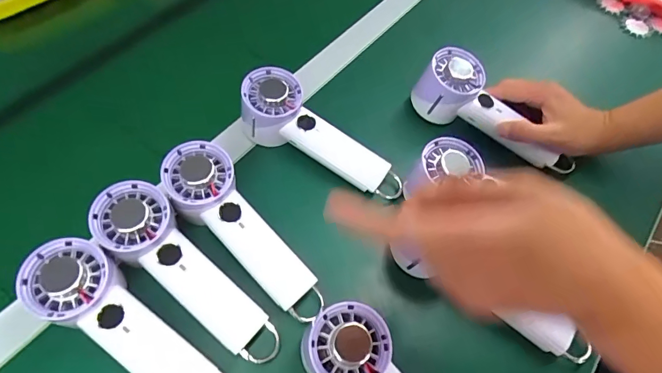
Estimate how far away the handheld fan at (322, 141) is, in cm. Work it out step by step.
Opposite edges: (251, 71), (391, 200)
True size ≈ 21.2 cm
Apparent size = √((391 − 251)² + (200 − 71)²) = 190 px
Focal length ≈ 420 px
Distance = focal length × true size / apparent size = 420 × 21.2 / 190 = 46.9 cm
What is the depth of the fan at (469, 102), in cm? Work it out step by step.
Opposite edges: (414, 85), (575, 166)
True size ≈ 21.2 cm
Apparent size = √((575 − 414)² + (166 − 85)²) = 180 px
Distance = focal length × true size / apparent size = 420 × 21.2 / 180 = 49.5 cm
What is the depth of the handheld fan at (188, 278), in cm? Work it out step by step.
Opposite edges: (97, 195), (279, 343)
True size ≈ 21.0 cm
Apparent size = √((279 − 97)² + (343 − 195)²) = 235 px
Distance = focal length × true size / apparent size = 420 × 21.0 / 235 = 37.5 cm
